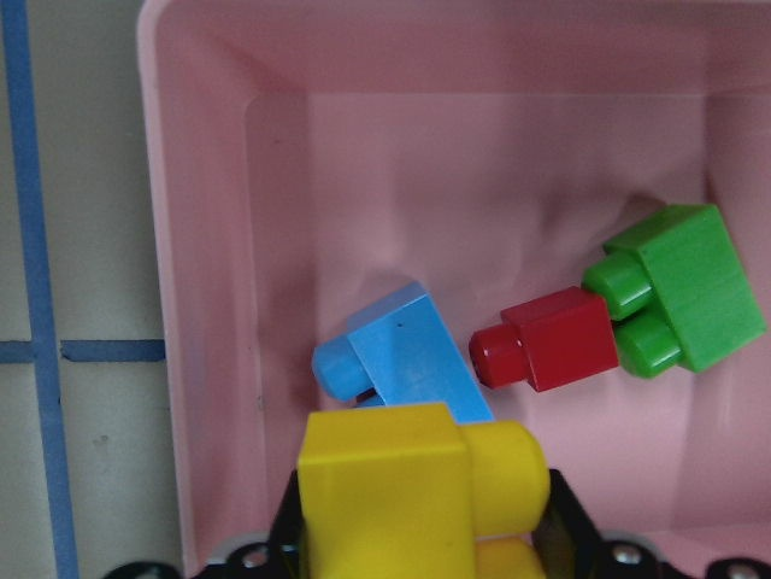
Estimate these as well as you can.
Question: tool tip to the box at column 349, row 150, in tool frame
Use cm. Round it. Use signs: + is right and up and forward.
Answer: -3, 11, 10

